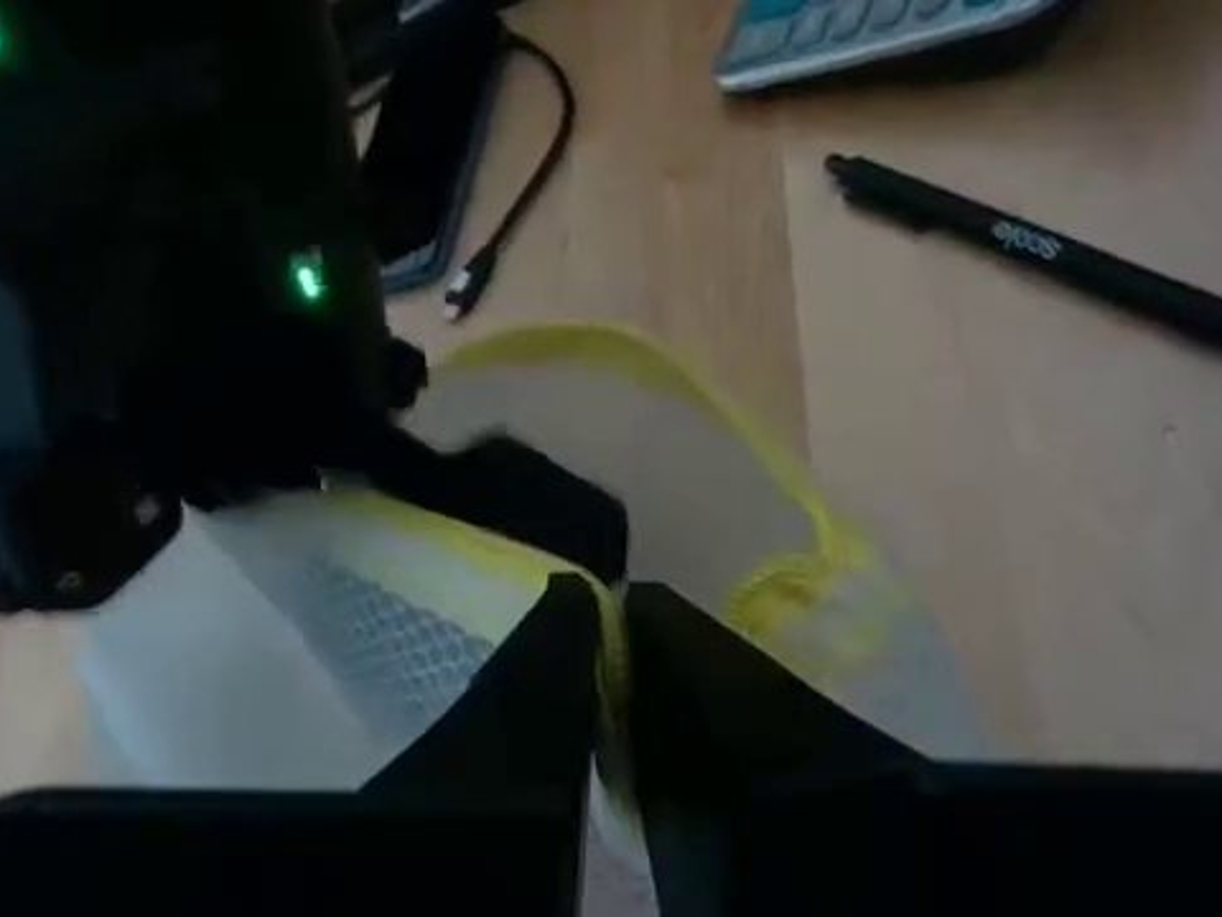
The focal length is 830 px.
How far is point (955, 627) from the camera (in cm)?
20.1
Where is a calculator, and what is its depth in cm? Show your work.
Position in the image: (821, 52)
Edges: (724, 45), (1042, 45)
Size in pixels = 1042 - 724 = 318 px
Real size ~ 10.5 cm
Distance from the camera = focal length * real size / size in pixels = 830 * 10.5 / 318 = 27.4 cm
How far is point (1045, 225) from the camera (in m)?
0.23
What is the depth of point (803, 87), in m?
0.31
